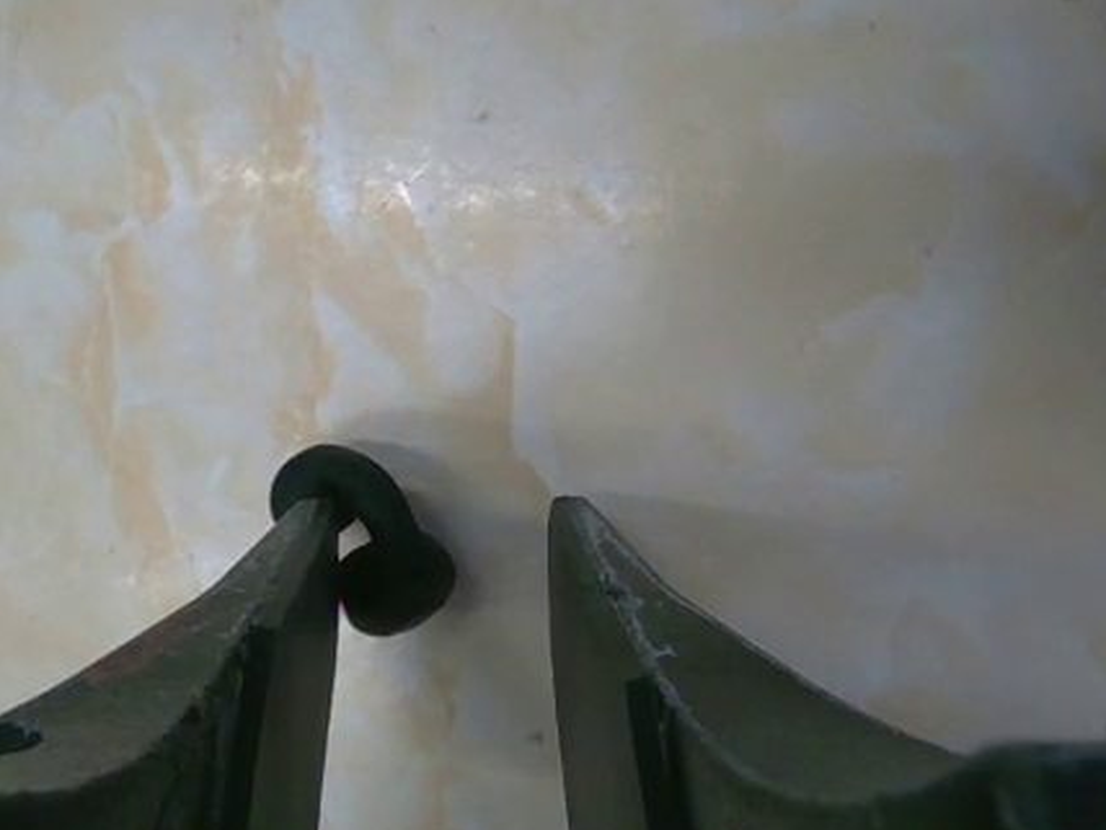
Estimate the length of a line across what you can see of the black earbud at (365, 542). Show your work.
Real size ~ 2.9 cm
Endpoints: (298, 453), (422, 618)
Size in pixels = sqrt((422 - 298)**2 + (618 - 453)**2) = 206 px
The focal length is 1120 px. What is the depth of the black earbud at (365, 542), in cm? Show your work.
Depth = focal length * real size / size in pixels = 1120 * 2.9 / 206 = 15.8 cm
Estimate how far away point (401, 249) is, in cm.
15.4
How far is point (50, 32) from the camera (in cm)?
16.4
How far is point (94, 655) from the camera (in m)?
0.172
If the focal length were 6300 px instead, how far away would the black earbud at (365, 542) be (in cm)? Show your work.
Depth = focal length * real size / size in pixels = 6300 * 2.9 / 206 = 88.7 cm
